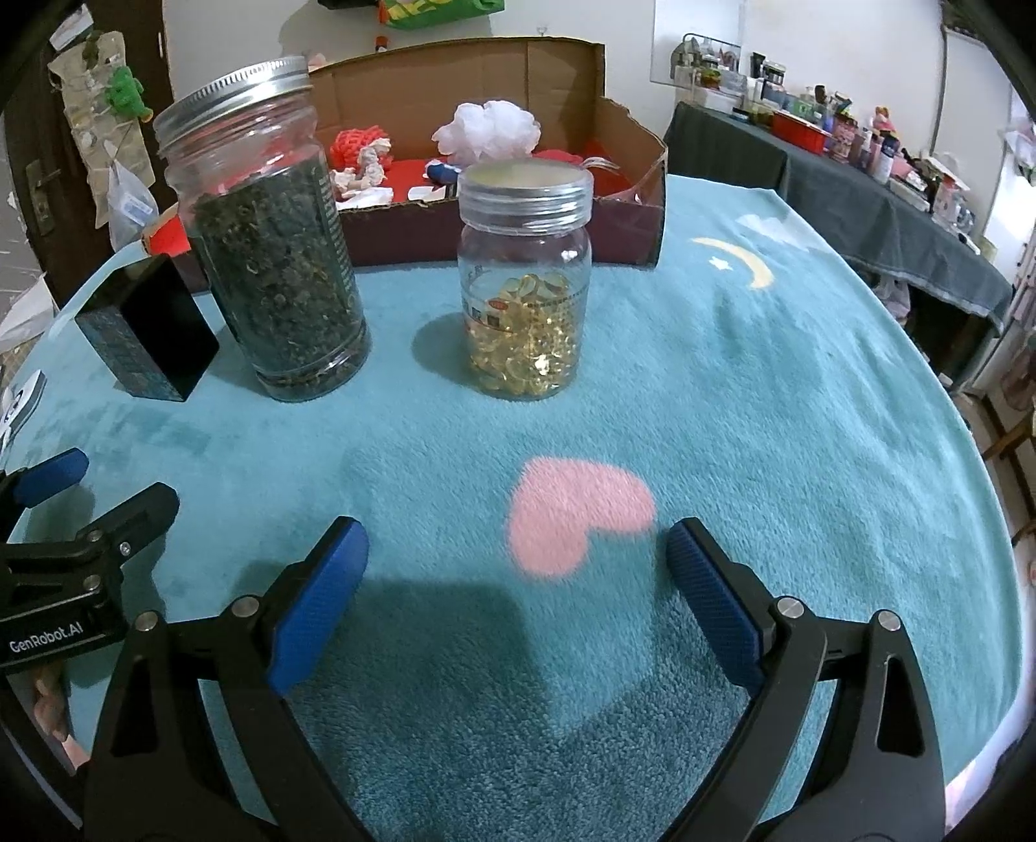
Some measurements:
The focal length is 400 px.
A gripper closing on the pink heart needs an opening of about 0.042 metres.
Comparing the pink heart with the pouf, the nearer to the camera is the pink heart.
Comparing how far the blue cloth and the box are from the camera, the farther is the box.
